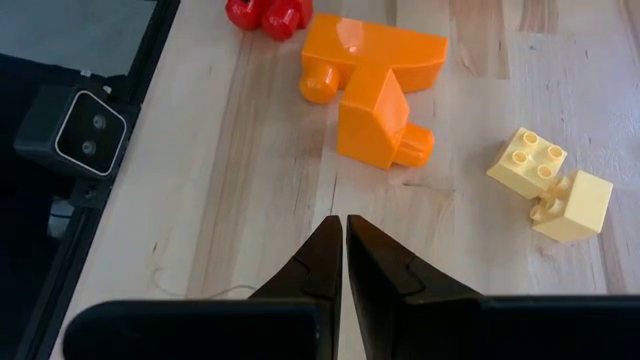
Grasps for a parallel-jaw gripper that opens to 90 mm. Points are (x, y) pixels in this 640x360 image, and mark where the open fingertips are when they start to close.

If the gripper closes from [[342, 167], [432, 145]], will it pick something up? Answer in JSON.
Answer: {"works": false, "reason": "slips"}

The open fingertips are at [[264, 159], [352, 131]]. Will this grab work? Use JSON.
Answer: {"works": false, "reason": "finger_hits_object"}

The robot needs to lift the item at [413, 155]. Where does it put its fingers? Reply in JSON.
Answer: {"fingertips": [[329, 134], [415, 109]]}

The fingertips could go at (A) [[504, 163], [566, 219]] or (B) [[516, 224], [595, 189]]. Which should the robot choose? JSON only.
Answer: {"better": "B", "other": "too_narrow"}

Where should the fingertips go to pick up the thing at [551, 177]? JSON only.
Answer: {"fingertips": [[507, 205], [572, 163]]}

